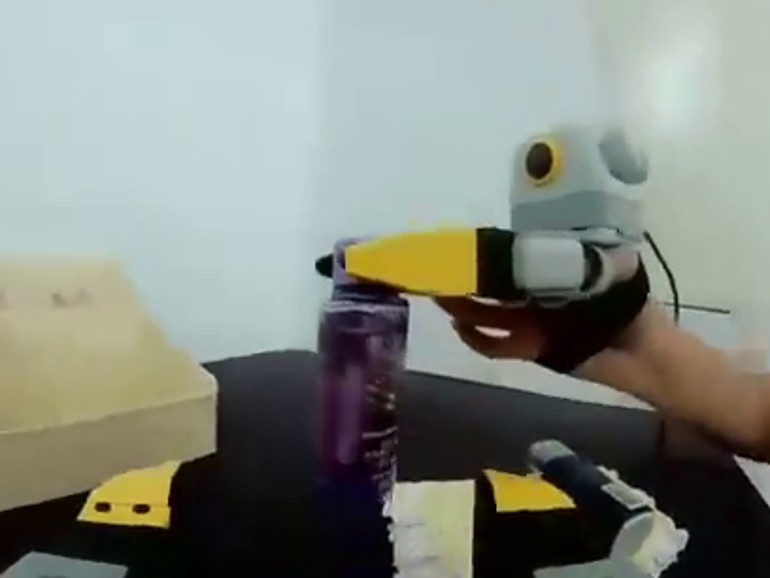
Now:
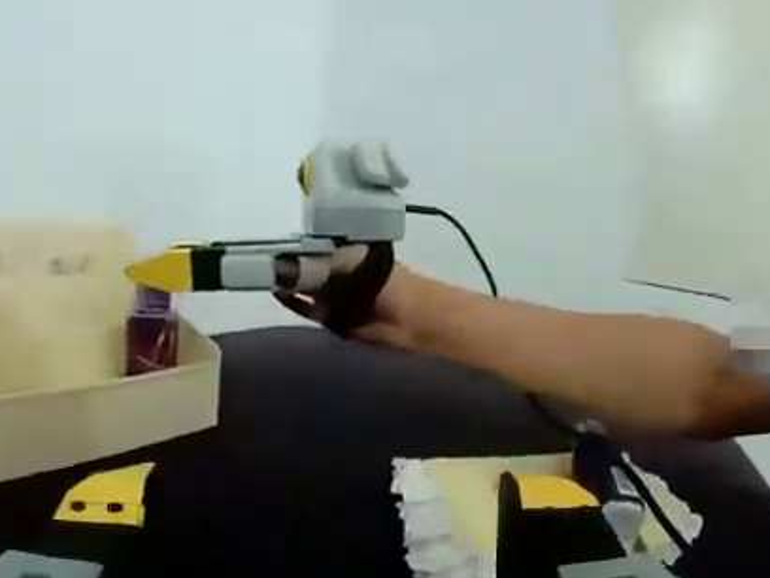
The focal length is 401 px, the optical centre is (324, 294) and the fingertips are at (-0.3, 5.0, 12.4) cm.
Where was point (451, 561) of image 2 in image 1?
out of view
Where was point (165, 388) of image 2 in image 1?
[165, 417]
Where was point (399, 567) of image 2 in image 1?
out of view
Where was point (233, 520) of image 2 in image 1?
[231, 540]
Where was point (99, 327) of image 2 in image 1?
[99, 359]
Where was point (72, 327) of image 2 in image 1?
[74, 359]
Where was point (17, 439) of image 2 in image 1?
[27, 466]
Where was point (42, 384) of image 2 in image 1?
[48, 416]
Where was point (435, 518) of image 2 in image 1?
[423, 540]
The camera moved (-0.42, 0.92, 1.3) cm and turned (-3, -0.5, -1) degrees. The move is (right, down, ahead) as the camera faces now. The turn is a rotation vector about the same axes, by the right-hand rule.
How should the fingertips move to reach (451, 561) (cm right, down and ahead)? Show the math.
Same point in image 1: out of view, so can't triangulate
Depth ≈ 14.4 cm
Right of the camera ≈ 5.7 cm
Down from the camera ≈ 12.0 cm
From the fingertips = (right, down, depth) − fingertips = (5.7, 12.0, 14.4) − (-0.3, 5.0, 12.4) = (6.0, 7.0, 2.0) cm
If I closed now, would that point be between the fingertips? no
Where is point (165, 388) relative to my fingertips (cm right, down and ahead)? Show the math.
Same point in image 1: (165, 417)
Lens distortion: too large to triangulate
Depth ≈ 24.5 cm
Right of the camera ≈ -10.6 cm
Down from the camera ≈ 6.2 cm
From the fingertips = (right, down, depth) − fingertips = (-10.6, 6.2, 24.5) − (-0.3, 5.0, 12.4) = (-10.3, 1.2, 12.1) cm
If I closed now, would that point be between the fingertips? no
